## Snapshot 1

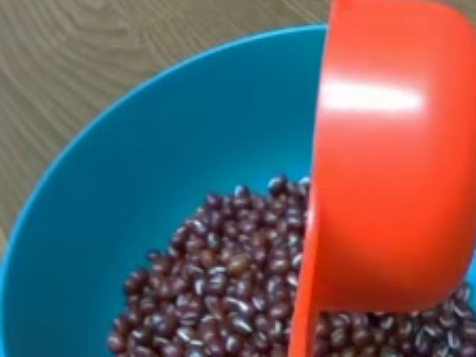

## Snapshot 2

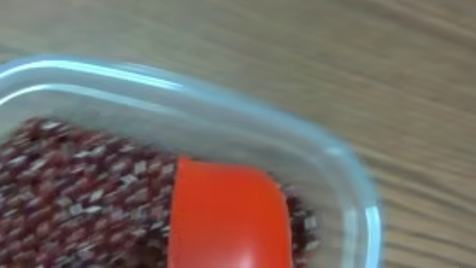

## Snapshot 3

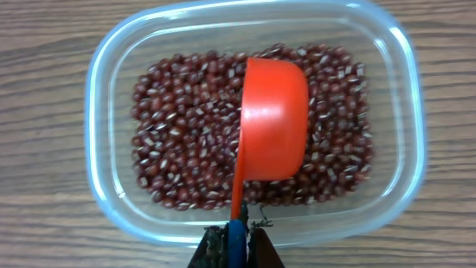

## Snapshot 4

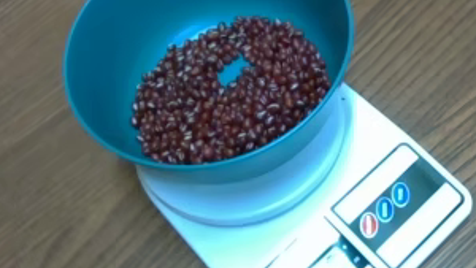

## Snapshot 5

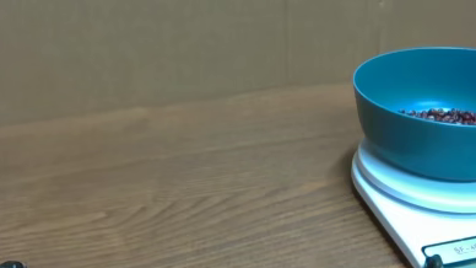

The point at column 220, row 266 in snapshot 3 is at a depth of 6.6 cm.
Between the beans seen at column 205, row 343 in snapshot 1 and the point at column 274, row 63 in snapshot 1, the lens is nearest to the beans seen at column 205, row 343 in snapshot 1.
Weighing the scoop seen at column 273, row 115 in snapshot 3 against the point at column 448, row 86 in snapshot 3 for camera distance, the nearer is the scoop seen at column 273, row 115 in snapshot 3.
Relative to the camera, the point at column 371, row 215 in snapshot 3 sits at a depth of 19.1 cm.
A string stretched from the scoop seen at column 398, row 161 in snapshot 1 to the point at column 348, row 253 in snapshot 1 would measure 1.9 cm.
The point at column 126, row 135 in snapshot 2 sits 22.1 cm from the camera.
